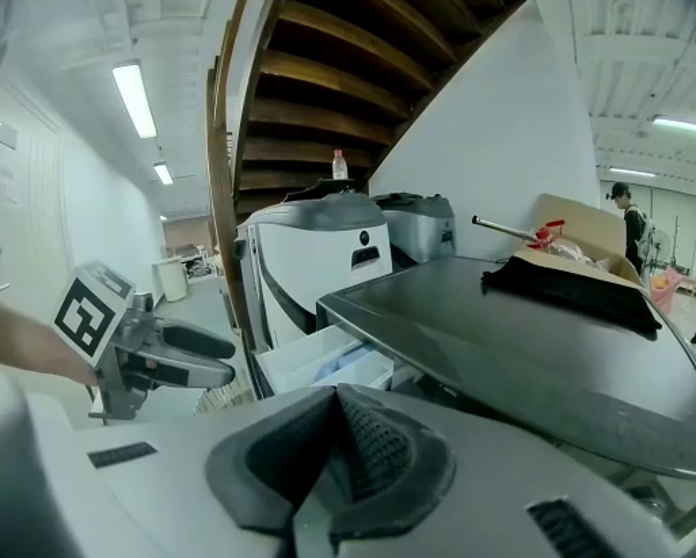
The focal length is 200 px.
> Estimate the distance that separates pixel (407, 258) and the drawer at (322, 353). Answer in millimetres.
Approx. 965 millimetres
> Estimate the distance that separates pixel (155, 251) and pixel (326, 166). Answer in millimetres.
Approx. 4236 millimetres
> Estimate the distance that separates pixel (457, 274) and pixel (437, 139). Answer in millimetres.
Approx. 1373 millimetres
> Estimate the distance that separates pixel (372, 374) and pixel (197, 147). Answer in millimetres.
Approx. 3870 millimetres
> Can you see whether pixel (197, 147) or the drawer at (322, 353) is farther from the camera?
Pixel (197, 147)
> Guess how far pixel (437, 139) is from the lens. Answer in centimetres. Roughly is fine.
Approx. 128 centimetres
